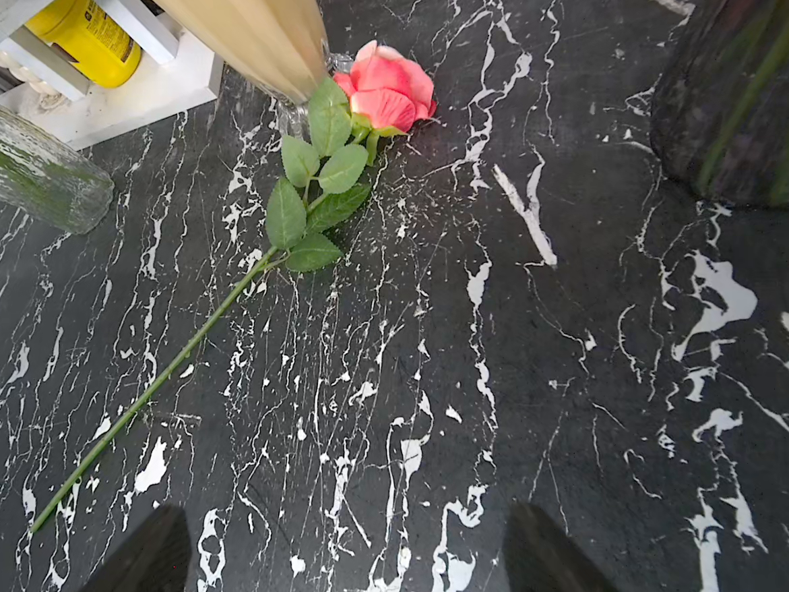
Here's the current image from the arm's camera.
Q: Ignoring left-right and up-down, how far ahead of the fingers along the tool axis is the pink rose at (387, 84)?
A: Approx. 291 millimeters
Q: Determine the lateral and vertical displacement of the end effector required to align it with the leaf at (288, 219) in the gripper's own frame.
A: Left by 55 millimeters, then down by 42 millimeters
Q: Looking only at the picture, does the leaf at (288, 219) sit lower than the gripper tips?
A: No
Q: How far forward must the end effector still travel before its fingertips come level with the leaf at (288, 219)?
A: Approx. 279 millimeters
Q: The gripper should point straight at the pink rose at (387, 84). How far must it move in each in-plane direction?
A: Right by 22 millimeters, then up by 52 millimeters
